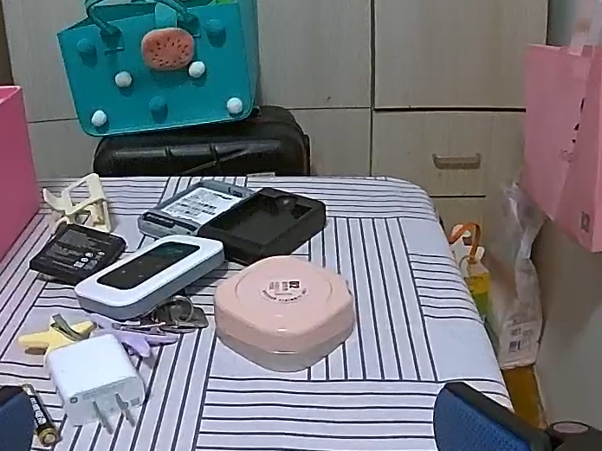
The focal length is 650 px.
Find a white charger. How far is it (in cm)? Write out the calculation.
Pixel: (93, 375)
Edge pixels: (59, 397), (137, 372)
Apparent size = sqrt((137 - 59)^2 + (397 - 372)^2) = 82 px
True size ≈ 4.3 cm
Depth = focal length * true size / apparent size = 650 * 4.3 / 82 = 34.1 cm
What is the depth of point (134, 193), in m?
0.581
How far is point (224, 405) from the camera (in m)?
0.339
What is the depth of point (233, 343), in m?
0.378
